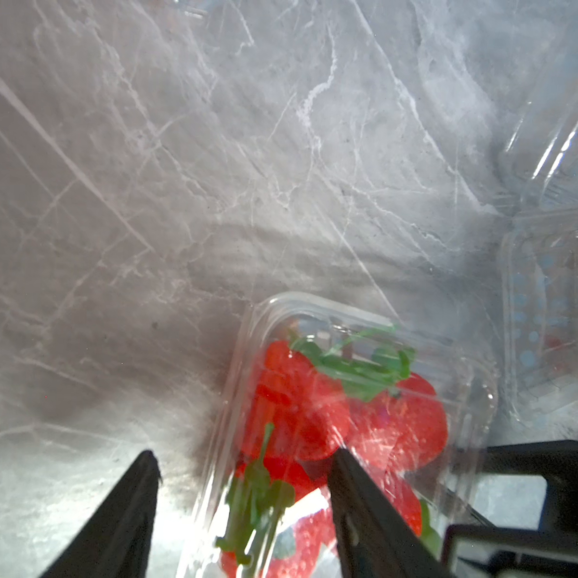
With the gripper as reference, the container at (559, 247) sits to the right.
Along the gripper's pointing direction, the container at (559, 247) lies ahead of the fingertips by 12.9 cm.
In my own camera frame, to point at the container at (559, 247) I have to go up.
